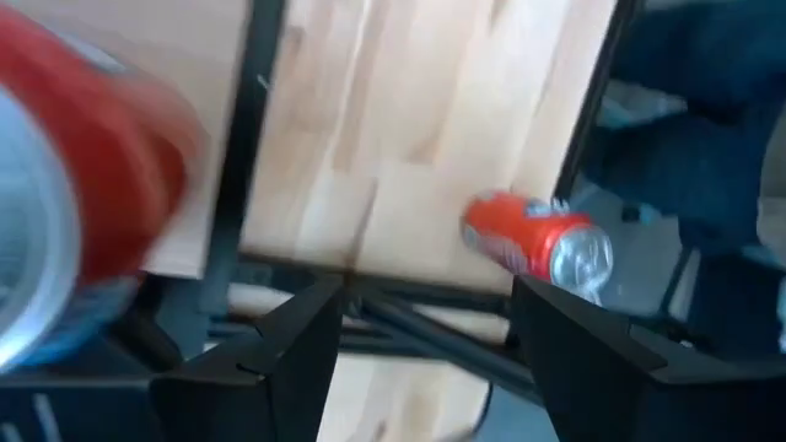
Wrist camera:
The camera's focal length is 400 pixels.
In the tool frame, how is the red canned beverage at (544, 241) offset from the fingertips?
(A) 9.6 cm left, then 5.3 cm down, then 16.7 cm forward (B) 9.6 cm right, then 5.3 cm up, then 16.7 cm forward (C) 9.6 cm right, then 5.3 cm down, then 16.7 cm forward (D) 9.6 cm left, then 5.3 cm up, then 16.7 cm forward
(C) 9.6 cm right, then 5.3 cm down, then 16.7 cm forward
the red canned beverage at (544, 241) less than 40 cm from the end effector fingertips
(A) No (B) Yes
(B) Yes
